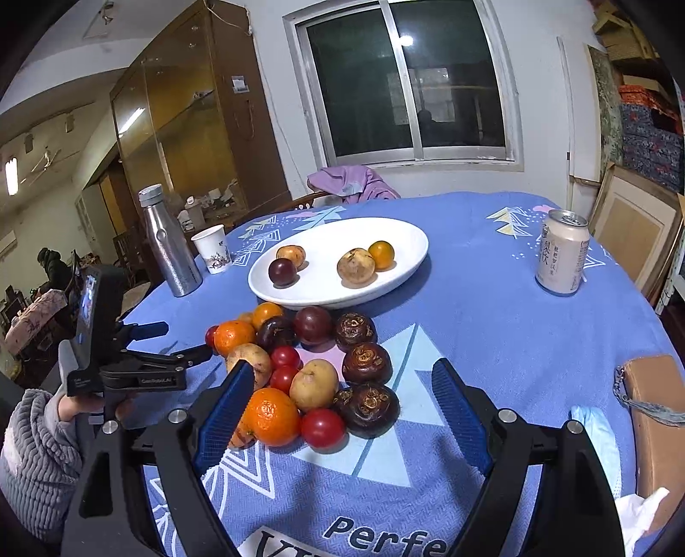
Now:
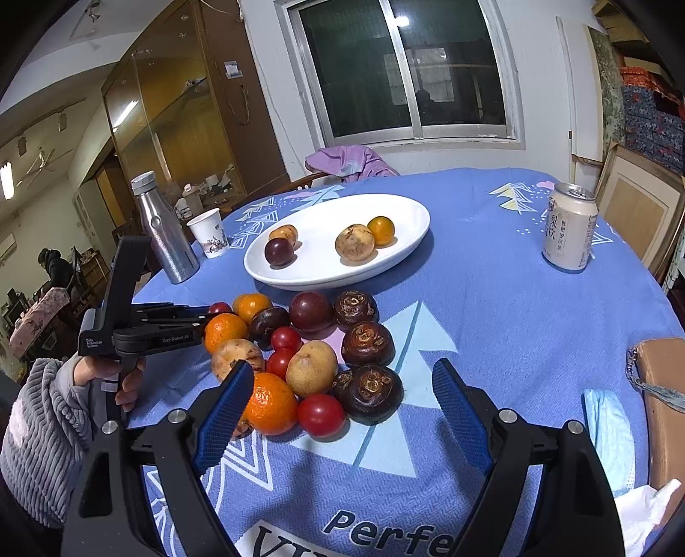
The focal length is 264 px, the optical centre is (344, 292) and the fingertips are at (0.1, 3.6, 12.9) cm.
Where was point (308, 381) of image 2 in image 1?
[310, 396]
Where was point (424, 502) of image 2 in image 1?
[419, 510]
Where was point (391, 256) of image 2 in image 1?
[390, 280]
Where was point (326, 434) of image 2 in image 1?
[326, 446]
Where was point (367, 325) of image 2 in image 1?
[366, 346]
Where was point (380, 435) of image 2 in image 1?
[378, 448]
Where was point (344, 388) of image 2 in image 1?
[344, 404]
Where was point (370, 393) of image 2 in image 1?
[369, 409]
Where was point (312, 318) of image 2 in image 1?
[316, 331]
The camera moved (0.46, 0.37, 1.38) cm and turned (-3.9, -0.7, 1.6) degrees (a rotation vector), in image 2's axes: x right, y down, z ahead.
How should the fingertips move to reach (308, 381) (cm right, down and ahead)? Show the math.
Match in image 1: (310, 396)
Lens distortion: too large to triangulate
Estimated depth ≈ 17.1 cm
Right of the camera ≈ -2.5 cm
Down from the camera ≈ 6.0 cm
From the fingertips = (right, down, depth) - fingertips = (-2.5, 6.0, 17.1) - (0.1, 3.6, 12.9) = (-2.6, 2.4, 4.2) cm
Between the fingers? no
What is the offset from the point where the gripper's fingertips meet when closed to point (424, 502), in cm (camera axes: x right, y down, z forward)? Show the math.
Match in image 1: (419, 510)
Lens distortion: too large to triangulate
Estimated depth ≈ 11.1 cm
Right of the camera ≈ 4.7 cm
Down from the camera ≈ 12.2 cm
From the fingertips = (right, down, depth) - fingertips = (4.7, 12.2, 11.1) - (0.1, 3.6, 12.9) = (4.6, 8.6, -1.8) cm
Between the fingers? no
